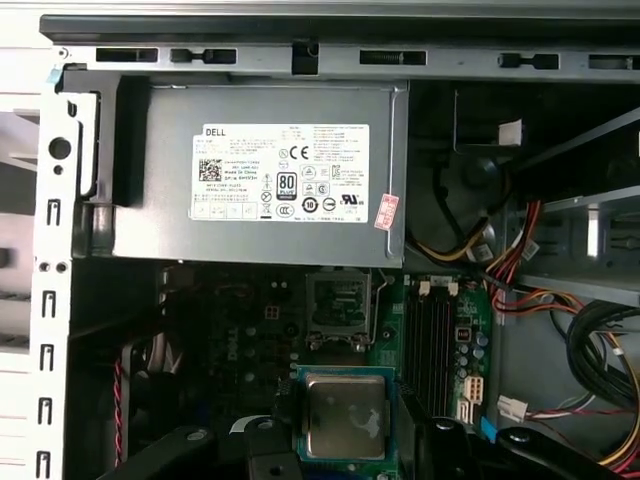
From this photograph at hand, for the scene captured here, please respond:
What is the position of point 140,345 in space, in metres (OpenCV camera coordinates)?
(-0.084, 0.047, 0.184)

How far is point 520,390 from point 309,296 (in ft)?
0.613

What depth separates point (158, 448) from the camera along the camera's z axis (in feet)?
0.312

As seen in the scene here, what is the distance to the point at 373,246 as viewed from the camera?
0.170 meters

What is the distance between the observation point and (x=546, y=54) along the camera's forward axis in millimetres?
158

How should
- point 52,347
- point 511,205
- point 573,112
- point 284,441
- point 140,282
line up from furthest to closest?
point 511,205
point 140,282
point 573,112
point 52,347
point 284,441

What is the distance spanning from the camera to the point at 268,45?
0.163 metres

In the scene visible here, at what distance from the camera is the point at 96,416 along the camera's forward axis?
0.176m

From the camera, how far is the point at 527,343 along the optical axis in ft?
1.037

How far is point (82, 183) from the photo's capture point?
163mm

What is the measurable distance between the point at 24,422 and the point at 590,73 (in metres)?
0.471

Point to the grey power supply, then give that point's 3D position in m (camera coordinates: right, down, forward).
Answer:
[161, 169], at (-0.070, -0.034, 0.174)

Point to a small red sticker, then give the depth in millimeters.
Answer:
(387, 212), 170 millimeters

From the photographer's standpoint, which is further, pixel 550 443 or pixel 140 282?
pixel 140 282

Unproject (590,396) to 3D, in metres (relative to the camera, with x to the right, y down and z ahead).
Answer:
(0.197, 0.110, 0.285)

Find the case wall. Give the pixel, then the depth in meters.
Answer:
[299,60], 0.164 meters

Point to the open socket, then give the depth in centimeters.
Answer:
(338, 308), 30.9 centimeters

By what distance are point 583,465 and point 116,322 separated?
0.682ft

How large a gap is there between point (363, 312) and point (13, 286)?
11.80 inches

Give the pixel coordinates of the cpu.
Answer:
(344,414)

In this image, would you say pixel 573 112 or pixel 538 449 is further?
pixel 573 112

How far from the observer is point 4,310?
1.105 feet

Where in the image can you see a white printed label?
(284, 171)
